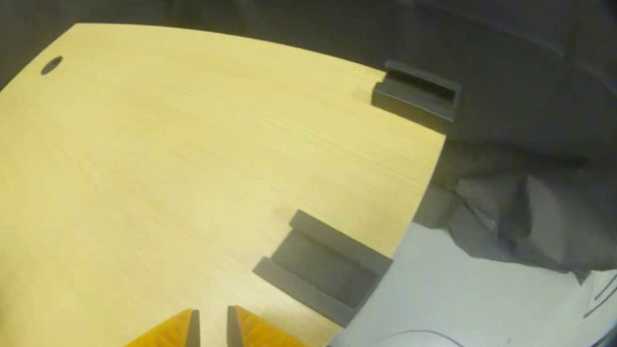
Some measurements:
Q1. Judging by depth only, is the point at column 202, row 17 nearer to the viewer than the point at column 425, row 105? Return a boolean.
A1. False

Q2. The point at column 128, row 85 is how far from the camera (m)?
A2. Approximately 0.311 metres

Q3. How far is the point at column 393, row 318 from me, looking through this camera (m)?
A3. Approximately 0.990 metres

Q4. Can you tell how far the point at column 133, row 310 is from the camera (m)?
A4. Approximately 0.178 metres

